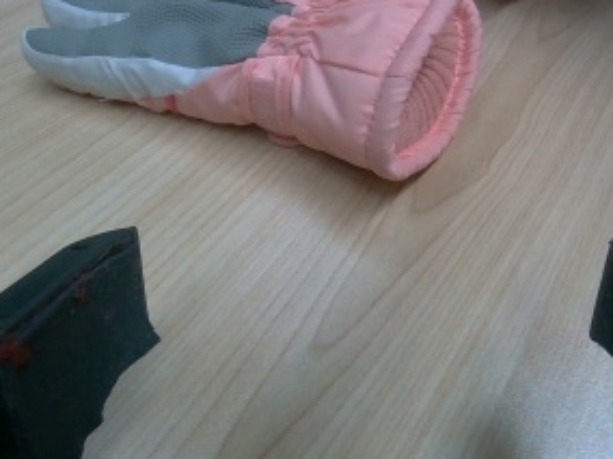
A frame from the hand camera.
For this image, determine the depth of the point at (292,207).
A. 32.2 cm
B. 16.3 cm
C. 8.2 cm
B
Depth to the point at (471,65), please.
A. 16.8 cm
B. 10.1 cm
A
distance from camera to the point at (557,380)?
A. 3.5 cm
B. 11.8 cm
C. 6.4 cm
B
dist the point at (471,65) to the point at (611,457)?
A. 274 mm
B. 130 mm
B
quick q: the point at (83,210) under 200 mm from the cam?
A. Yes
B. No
A
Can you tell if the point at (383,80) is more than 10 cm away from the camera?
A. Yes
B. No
A
